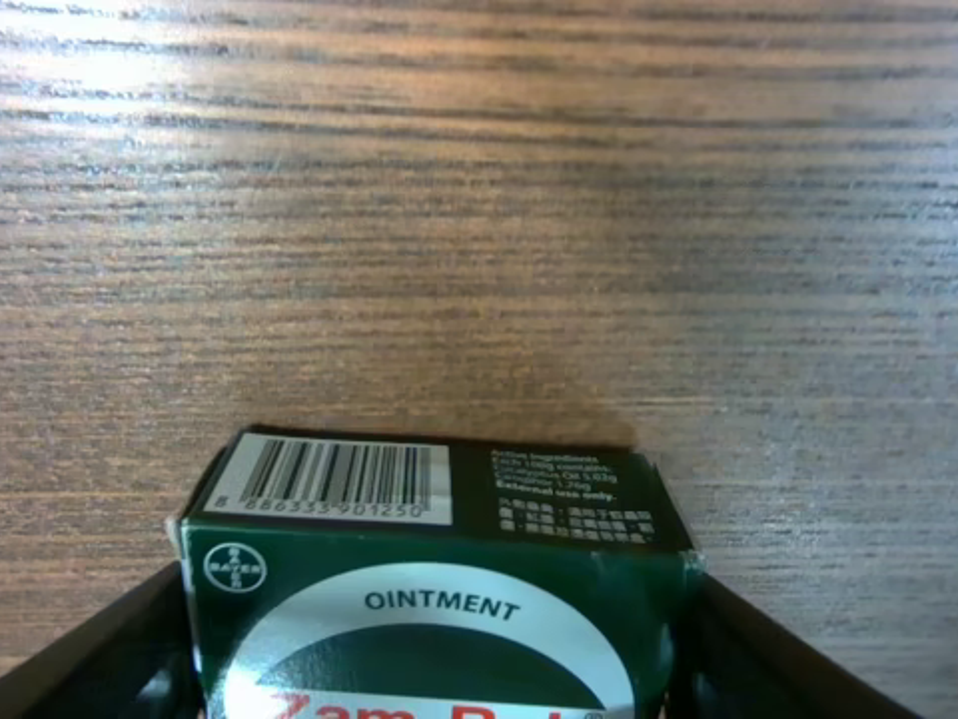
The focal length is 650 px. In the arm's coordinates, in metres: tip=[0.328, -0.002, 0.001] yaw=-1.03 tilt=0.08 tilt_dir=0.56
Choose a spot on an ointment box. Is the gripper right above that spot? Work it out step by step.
Ointment box: pixel (434, 602)
Going straight down, the gripper lands at: (432, 590)
Gap right in the image ≈ 0.001 m
Gap up in the image ≈ 0.013 m
Image right, in the arm's axes = (cos(yaw), sin(yaw)) = (cos(-1.03), sin(-1.03)) = (0.515, -0.857)
Image up, in the arm's axes = (-sin(yaw), cos(yaw)) = (0.857, 0.515)
Move = gap right × image right + gap up × image up = 0.001 × (0.515, -0.857) + 0.013 × (0.857, 0.515) = (0.012, 0.006) m
Goal = tip + move = (0.328, -0.002) + (0.012, 0.006) = (0.340, 0.004) m
Length of the move = √(0.012² + 0.006²) = 0.013 m
Lined up (within 0.02 m)? 0.013 < 0.02, so yes
